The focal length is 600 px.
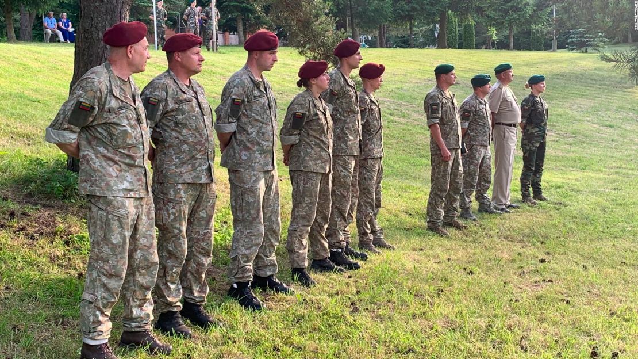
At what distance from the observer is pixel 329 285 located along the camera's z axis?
5.56 m

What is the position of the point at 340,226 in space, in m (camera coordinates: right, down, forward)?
(0.23, 0.50, 6.43)

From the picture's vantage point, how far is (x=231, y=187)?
511cm

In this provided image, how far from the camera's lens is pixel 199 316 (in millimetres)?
4543

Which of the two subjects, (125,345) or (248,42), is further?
(248,42)

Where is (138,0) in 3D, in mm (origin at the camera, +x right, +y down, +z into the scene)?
(-10391, -10292, 34438)

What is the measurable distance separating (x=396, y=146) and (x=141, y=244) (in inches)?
431

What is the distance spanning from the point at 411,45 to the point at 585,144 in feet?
126

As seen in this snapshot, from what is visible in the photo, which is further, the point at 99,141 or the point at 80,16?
the point at 80,16

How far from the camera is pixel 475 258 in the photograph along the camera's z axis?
6.82 metres

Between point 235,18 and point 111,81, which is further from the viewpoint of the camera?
point 235,18

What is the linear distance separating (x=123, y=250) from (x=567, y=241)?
5931 mm

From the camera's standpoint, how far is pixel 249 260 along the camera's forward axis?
504 centimetres

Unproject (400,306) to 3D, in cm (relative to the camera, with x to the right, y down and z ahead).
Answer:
(70, 108, 511)

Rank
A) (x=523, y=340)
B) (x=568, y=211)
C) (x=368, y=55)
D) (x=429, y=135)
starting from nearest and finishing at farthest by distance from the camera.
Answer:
1. (x=523, y=340)
2. (x=568, y=211)
3. (x=429, y=135)
4. (x=368, y=55)

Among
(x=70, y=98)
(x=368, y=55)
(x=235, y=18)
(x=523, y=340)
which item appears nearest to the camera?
(x=70, y=98)

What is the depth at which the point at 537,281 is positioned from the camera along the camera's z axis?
237 inches

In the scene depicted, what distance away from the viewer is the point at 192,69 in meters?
4.43

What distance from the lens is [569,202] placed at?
1018 cm

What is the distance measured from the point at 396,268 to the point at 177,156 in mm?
2777

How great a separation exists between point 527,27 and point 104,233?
5386 cm

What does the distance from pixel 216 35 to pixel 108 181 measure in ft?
76.5

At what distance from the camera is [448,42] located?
163 ft
